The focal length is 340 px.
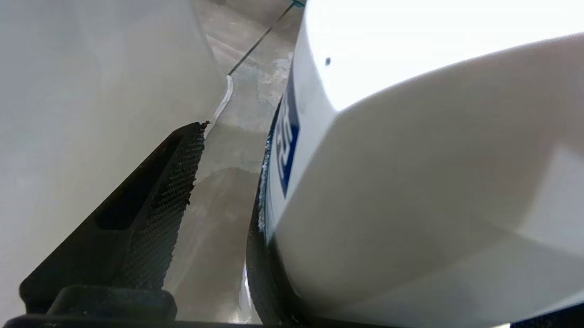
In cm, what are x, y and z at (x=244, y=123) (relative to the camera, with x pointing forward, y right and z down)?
(31.0, -4.4, -3.7)

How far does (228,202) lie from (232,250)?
38mm

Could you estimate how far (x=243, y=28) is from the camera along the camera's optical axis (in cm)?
37.5

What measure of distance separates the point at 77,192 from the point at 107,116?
4.8 centimetres

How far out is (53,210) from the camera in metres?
0.186

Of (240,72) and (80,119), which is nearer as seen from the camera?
(80,119)

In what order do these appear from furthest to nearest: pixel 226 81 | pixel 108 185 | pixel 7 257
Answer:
pixel 226 81 > pixel 108 185 > pixel 7 257

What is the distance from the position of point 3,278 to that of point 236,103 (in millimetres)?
210

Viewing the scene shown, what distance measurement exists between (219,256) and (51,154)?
0.125 m

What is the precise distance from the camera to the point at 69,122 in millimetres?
171

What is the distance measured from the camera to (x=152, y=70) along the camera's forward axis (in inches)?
8.63

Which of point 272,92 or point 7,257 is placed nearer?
point 7,257

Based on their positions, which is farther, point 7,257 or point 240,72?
point 240,72

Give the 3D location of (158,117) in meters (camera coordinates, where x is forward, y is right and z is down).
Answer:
(0.246, -0.097, -0.034)

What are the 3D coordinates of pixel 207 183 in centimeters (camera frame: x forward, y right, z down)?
(27.4, -6.9, 1.5)

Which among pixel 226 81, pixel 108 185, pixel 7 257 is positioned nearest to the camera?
pixel 7 257

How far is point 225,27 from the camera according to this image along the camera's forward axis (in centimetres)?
37.2

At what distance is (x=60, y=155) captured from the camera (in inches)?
6.87

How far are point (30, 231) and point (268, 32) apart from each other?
0.292m

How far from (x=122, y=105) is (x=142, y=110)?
0.070 ft

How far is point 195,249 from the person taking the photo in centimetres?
24.6

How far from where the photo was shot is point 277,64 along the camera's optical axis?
14.08 inches

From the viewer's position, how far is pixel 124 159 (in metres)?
0.228
